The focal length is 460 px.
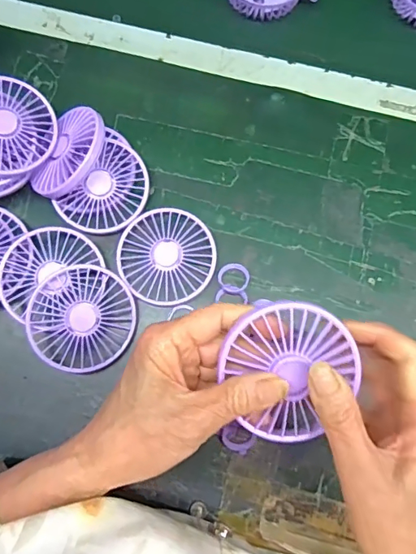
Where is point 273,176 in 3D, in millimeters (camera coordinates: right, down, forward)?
(63, -98, 436)

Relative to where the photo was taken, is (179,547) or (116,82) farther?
(116,82)

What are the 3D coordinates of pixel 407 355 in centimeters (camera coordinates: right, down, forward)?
(11.9, 4.5, 28.4)

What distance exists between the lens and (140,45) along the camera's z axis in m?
0.463

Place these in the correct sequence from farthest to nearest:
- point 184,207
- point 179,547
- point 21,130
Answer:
point 184,207
point 21,130
point 179,547

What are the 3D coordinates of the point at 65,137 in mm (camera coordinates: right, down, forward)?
(-127, -125, 399)

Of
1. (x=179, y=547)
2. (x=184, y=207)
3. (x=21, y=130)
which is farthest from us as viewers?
(x=184, y=207)

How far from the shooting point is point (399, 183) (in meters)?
0.438

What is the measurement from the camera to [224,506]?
0.390 m

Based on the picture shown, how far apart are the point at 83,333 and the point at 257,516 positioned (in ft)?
0.658

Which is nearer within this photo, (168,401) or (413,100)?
(168,401)

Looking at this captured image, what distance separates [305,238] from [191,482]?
228 millimetres

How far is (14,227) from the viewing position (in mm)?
409

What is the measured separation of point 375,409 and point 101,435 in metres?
0.183

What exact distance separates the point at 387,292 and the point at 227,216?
0.525 feet

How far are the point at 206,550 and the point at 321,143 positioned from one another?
345 mm

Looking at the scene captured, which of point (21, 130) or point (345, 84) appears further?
point (345, 84)

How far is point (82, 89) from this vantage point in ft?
1.467

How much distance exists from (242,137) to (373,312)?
0.665ft

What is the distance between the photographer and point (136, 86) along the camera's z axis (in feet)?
1.474

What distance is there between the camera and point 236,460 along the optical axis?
1.300ft

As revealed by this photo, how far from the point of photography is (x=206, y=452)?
15.66 inches

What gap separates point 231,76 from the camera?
46.1cm
